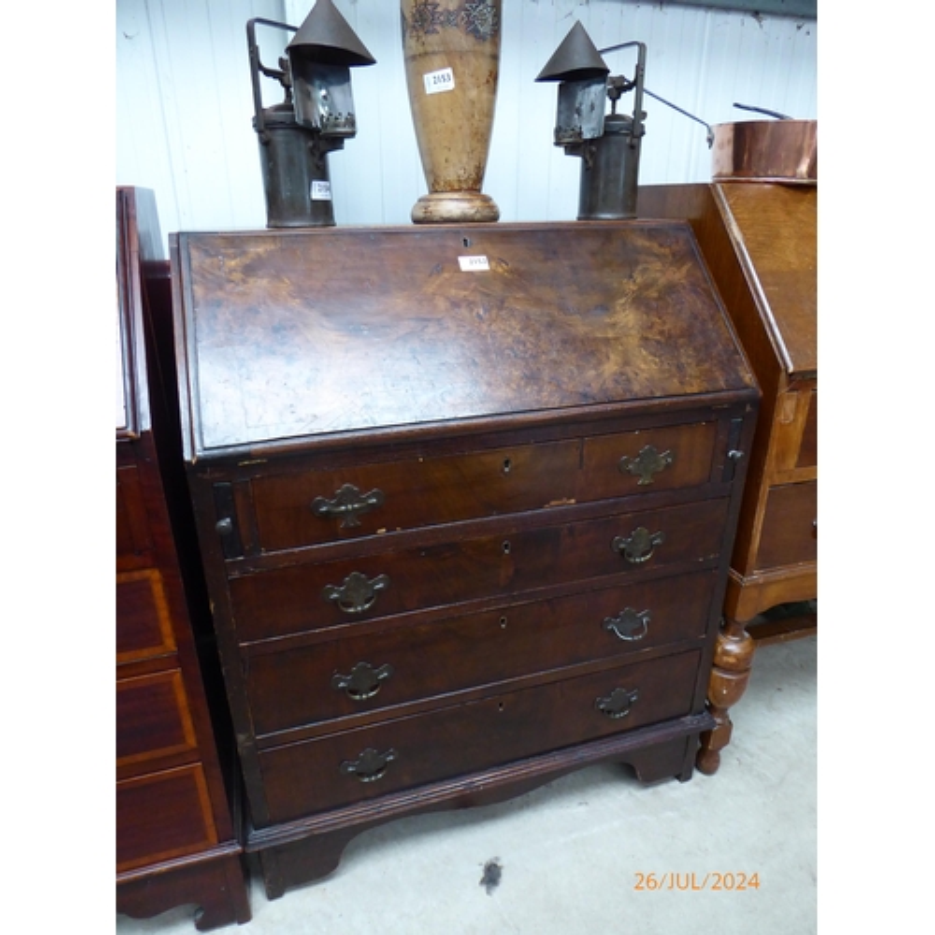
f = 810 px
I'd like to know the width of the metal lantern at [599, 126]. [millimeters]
124 mm
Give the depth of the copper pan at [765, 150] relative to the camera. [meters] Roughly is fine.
1.16 m
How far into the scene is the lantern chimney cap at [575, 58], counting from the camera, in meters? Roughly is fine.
1.08 m
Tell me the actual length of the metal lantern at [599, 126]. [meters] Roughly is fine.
0.28 m
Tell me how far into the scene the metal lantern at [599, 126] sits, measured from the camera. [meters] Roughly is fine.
1.11 m
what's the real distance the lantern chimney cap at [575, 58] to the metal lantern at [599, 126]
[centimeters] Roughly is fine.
9 cm
